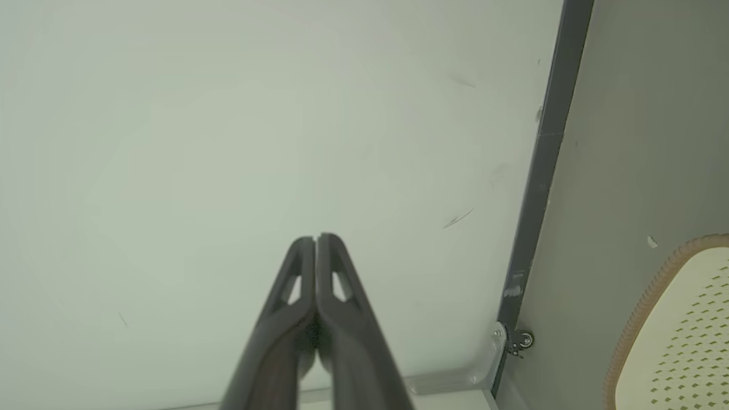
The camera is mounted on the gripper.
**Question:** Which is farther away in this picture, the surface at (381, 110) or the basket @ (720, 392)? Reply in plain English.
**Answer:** Between the surface at (381, 110) and the basket @ (720, 392), the more distant from the lens is the surface at (381, 110).

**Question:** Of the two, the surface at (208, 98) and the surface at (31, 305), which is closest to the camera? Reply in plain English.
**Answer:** When the surface at (208, 98) and the surface at (31, 305) are compared by distance to the camera, the closer is the surface at (208, 98).

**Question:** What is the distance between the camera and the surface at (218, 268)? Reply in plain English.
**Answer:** The surface at (218, 268) lies at roughly 73 cm from the camera.

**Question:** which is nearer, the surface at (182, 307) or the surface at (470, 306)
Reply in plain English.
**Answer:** Looking at the surface at (182, 307) and the surface at (470, 306), the camera sits closer to the surface at (182, 307).

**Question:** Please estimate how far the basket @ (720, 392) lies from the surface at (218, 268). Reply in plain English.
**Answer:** Straight-line distance, the basket @ (720, 392) to the surface at (218, 268): 68 cm.

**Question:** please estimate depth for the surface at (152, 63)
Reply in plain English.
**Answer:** The distance from the camera to the surface at (152, 63) is 54 cm.

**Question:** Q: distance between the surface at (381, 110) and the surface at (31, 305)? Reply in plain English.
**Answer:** distance from the surface at (381, 110) to the surface at (31, 305) is roughly 69 cm

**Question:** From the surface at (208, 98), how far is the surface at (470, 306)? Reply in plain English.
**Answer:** From the surface at (208, 98) to the surface at (470, 306) it is 67 cm.

